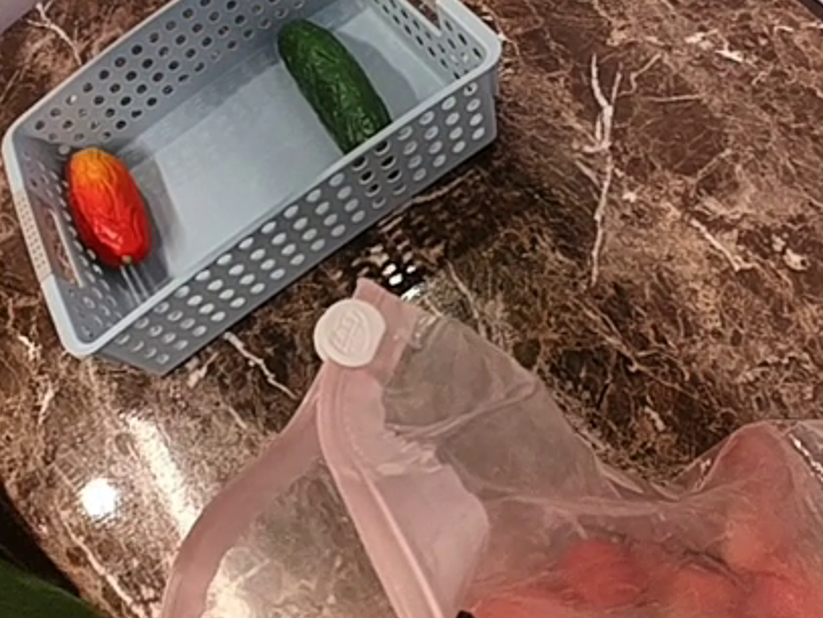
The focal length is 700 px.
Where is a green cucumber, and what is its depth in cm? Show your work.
Location: (327, 73)
Endpoints: (306, 96), (356, 61)
Apparent span = √((356 - 306)² + (96 - 61)²) = 61 px
Real span ≈ 4.1 cm
Distance = focal length · real span / apparent span = 700 · 4.1 / 61 = 47.0 cm
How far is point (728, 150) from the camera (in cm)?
41.1
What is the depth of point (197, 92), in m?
0.50
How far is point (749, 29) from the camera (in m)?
0.44
